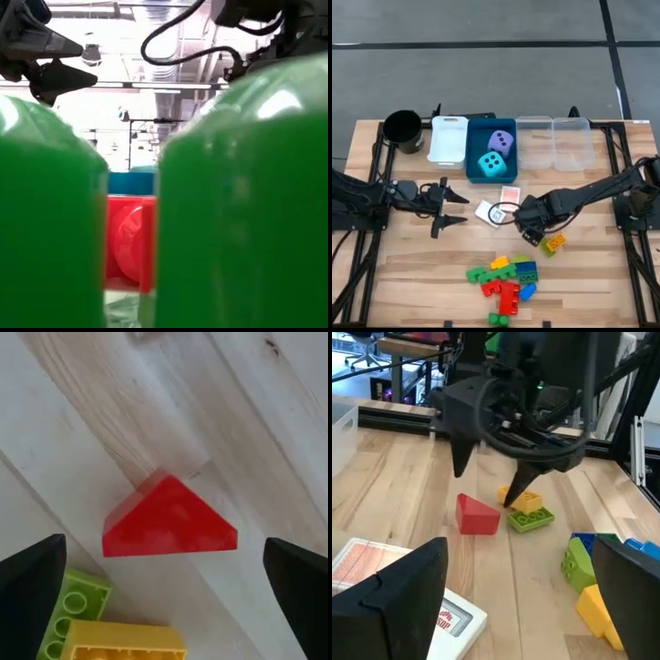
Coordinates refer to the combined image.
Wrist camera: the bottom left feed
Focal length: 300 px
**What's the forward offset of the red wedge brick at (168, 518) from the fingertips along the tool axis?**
Roughly 25 mm.

